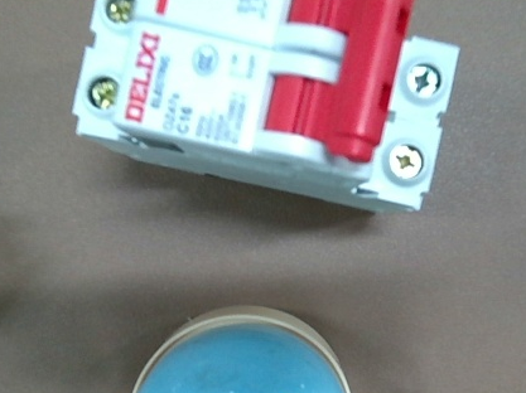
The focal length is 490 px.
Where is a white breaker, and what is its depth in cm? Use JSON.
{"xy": [199, 32], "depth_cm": 7.8}
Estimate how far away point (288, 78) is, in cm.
7.7
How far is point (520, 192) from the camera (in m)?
0.146
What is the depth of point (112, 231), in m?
0.141
